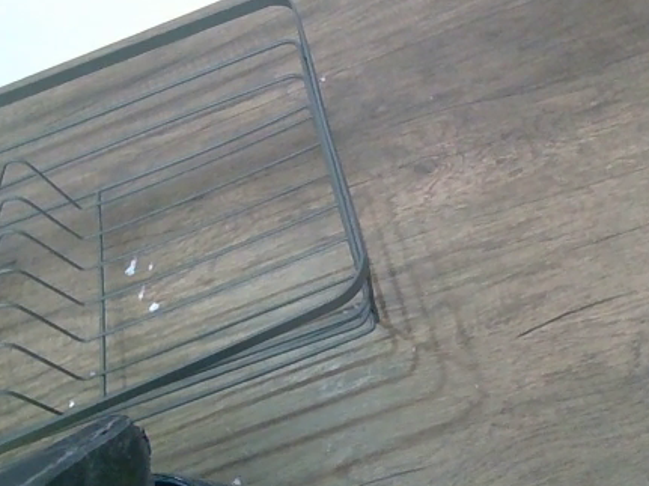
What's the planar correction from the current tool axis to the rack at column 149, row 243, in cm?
It's 21.9 centimeters left and 12.8 centimeters down.
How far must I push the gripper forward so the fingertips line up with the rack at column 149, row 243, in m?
Something like 0.354 meters.
